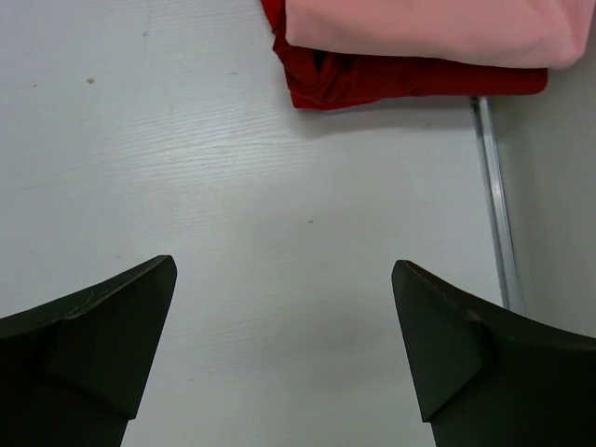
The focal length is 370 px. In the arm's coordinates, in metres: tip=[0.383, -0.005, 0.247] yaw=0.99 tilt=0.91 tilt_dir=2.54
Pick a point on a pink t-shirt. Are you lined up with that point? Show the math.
Pink t-shirt: pixel (428, 28)
Spot straight below the gripper: (287, 248)
Error right in the image ≈ 0.101 m
Error up in the image ≈ 0.163 m
Image right, in the arm's axes = (cos(yaw), sin(yaw)) = (cos(0.99), sin(0.99)) = (0.549, 0.836)
Image up, in the arm's axes = (-sin(yaw), cos(yaw)) = (-0.836, 0.549)
Move = error right * image right + error up * image up = 0.101 * (0.549, 0.836) + 0.163 * (-0.836, 0.549) = (-0.081, 0.174) m
New position = tip + move = (0.383, -0.005) + (-0.081, 0.174) = (0.302, 0.169) m
Length of the move = sqrt((-0.081)^2 + 0.174^2) = 0.192 m
Lined up (within 0.02 m)? 0.192 >= 0.02, so no
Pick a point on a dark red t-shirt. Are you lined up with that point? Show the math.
Dark red t-shirt: pixel (372, 84)
Spot straight below the gripper: (287, 248)
Error right in the image ≈ 0.071 m
Error up in the image ≈ 0.141 m
Image right, in the arm's axes = (cos(yaw), sin(yaw)) = (cos(0.99), sin(0.99)) = (0.549, 0.836)
Image up, in the arm's axes = (-sin(yaw), cos(yaw)) = (-0.836, 0.549)
Move = error right * image right + error up * image up = 0.071 * (0.549, 0.836) + 0.141 * (-0.836, 0.549) = (-0.079, 0.137) m
New position = tip + move = (0.383, -0.005) + (-0.079, 0.137) = (0.304, 0.132) m
Length of the move = sqrt((-0.079)^2 + 0.137^2) = 0.158 m
Lined up (within 0.02 m)? 0.158 >= 0.02, so no
